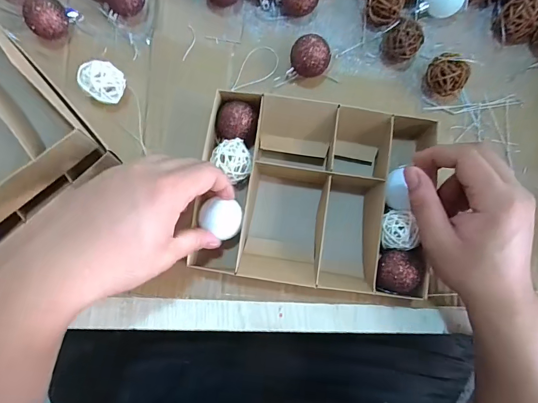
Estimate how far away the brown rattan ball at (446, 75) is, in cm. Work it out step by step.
Endpoints: (424, 75), (470, 75)
Actual span ~ 4.6 cm
Span in the image = 470 - 424 = 46 px
Focal length ~ 370 px
Distance from the camera = focal length * actual span / span in the image = 370 * 4.6 / 46 = 37.0 cm
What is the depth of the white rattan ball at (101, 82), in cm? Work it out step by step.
Endpoints: (76, 81), (126, 81)
Actual span ~ 4.8 cm
Span in the image = 126 - 76 = 50 px
Distance from the camera = focal length * actual span / span in the image = 370 * 4.8 / 50 = 35.5 cm
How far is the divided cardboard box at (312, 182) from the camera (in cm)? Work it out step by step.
Endpoints: (213, 106), (436, 143)
Actual span ~ 21.3 cm
Span in the image = sqrt((436 - 213)**2 + (143 - 106)**2) = 226 px
Distance from the camera = focal length * actual span / span in the image = 370 * 21.3 / 226 = 34.9 cm
